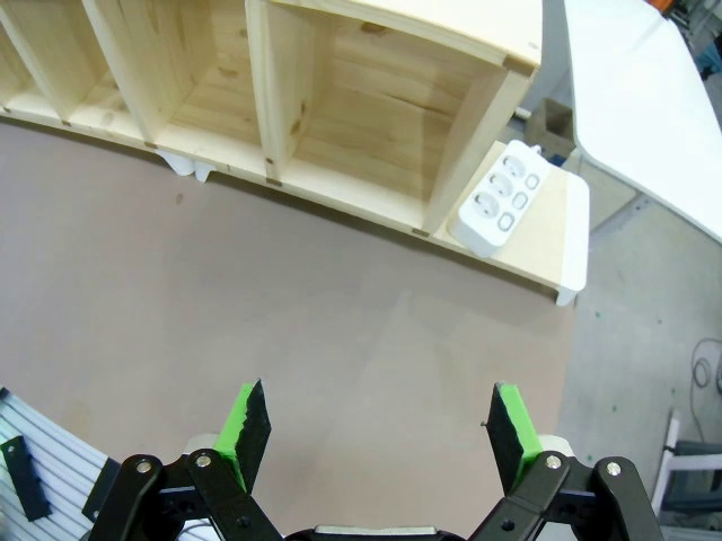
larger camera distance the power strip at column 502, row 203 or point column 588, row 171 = point column 588, row 171
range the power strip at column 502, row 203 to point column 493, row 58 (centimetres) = 27.3
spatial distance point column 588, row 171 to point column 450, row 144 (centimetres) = 178.2
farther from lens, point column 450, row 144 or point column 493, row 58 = point column 450, row 144
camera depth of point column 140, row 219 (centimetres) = 51.5
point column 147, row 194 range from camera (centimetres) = 52.9
